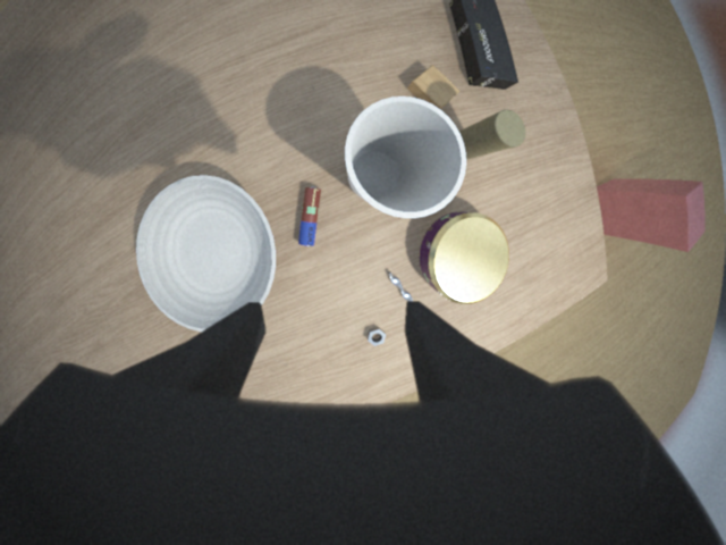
Question: Depth of the battery at (309, 216) from the viewer (inches)? Return JSON.
Answer: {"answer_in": 9.5}

Question: How far is the spot at (311, 191) from where the picture was taken (inches)? Return JSON.
Answer: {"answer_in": 9.3}

Question: Could you check if the block at (433, 87) is closer to the camera than 4.1 inches? Return JSON.
Answer: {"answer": false}

Question: Report the depth value at the nut at (376, 341). Use inches. Return JSON.
Answer: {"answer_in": 11.2}

Question: Report the depth value at the bowl at (204, 251). Use inches. Return JSON.
Answer: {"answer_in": 9.6}

Question: camera to the can at (464, 257) distance pls
Use inches. Return JSON.
Answer: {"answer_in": 9.7}

Question: Is the cylinder at (494, 134) nearer to the camera than the box at (483, 43), or the other way round? Return JSON.
Answer: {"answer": "cylinder"}

